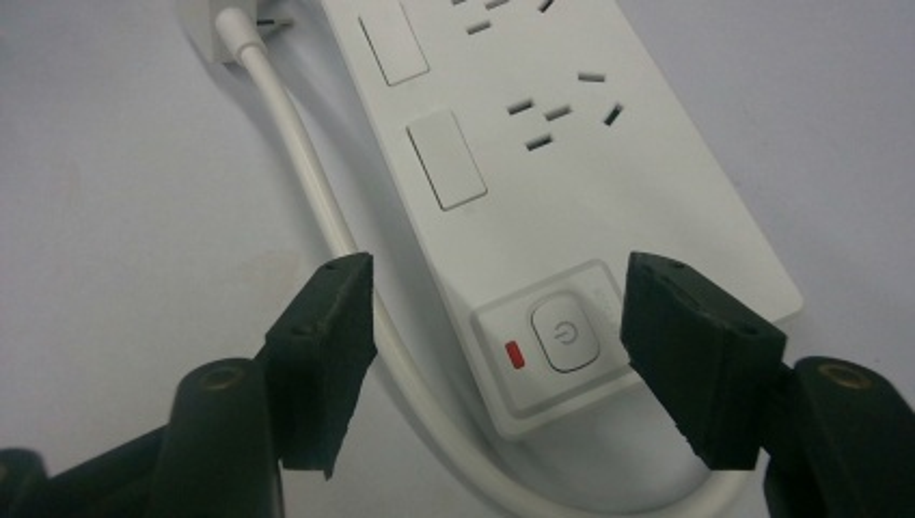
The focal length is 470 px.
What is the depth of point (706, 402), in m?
0.070
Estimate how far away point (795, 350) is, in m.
0.137
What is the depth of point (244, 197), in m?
0.164
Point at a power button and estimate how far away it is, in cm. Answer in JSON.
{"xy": [560, 322], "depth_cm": 11.8}
